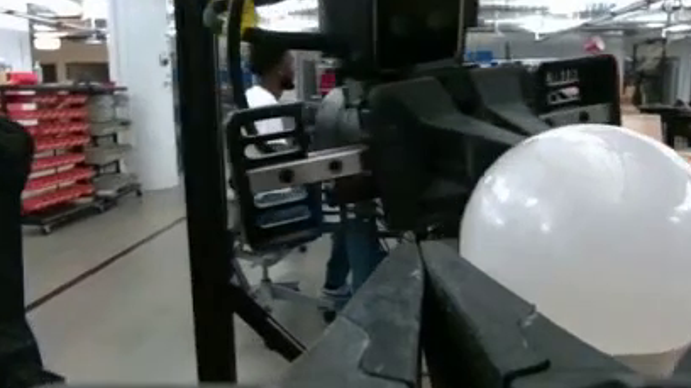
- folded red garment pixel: Not visible.
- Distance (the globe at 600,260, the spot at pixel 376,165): 115 mm.
